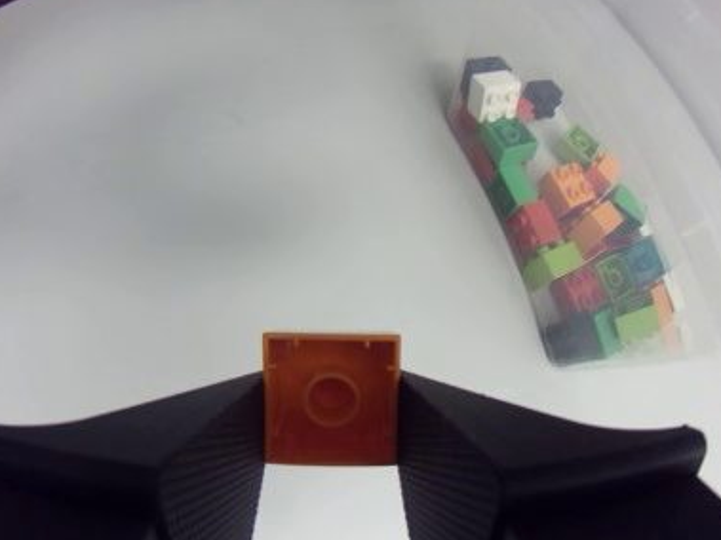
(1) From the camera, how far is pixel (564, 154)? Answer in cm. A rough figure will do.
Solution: 22 centimeters
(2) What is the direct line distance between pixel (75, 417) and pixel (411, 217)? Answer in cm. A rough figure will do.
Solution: 27 centimeters
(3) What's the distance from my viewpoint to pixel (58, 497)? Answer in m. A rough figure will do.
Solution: 0.04 meters
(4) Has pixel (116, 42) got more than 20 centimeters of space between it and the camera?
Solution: yes
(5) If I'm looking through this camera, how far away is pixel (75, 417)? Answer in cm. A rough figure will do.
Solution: 22 centimeters
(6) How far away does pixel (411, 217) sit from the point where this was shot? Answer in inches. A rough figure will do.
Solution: 12 inches
